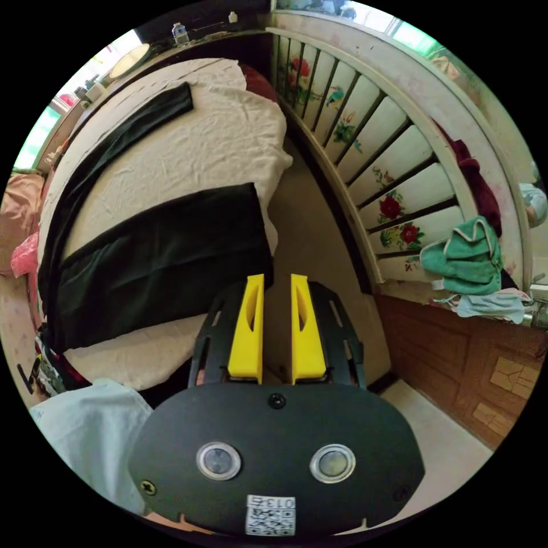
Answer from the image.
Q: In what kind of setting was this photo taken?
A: A bedroom
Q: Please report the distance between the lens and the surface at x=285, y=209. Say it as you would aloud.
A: One thousand sixty millimetres.
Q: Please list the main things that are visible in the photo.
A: The photo shows a gripper with yellow fingers, a black garment on a cream sheet, pale slats painted with flowers, a green cloth, a light blue cloth and a brown wooden panel.
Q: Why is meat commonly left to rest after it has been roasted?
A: Resting allows the juices to settle within the meat, so that fewer are lost when it is carved.
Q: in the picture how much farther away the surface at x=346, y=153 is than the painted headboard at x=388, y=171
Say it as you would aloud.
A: One hundred forty-nine millimetres.
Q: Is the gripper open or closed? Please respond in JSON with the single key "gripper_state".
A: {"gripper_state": "open"}
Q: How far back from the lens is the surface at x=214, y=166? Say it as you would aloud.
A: Two hundred twenty-eight millimetres.
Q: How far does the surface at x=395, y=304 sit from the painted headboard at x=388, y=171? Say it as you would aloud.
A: Eight hundred twenty-one millimetres.
